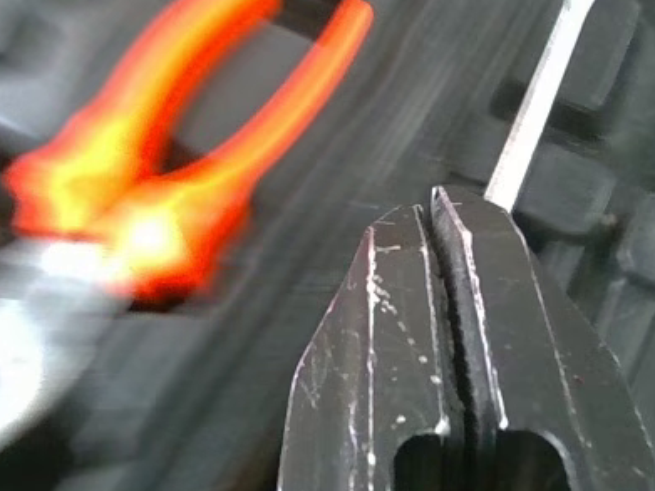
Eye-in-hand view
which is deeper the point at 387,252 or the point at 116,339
the point at 116,339

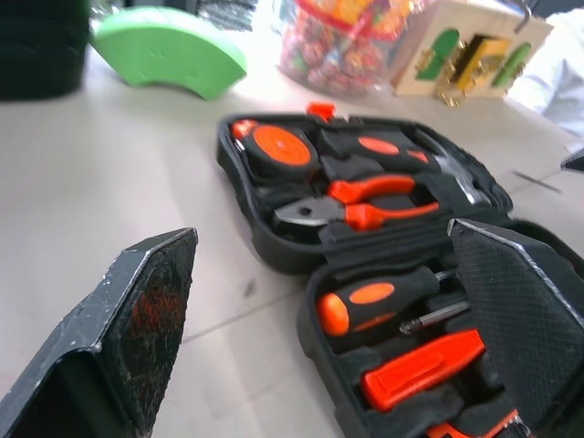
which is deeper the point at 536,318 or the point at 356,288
the point at 356,288

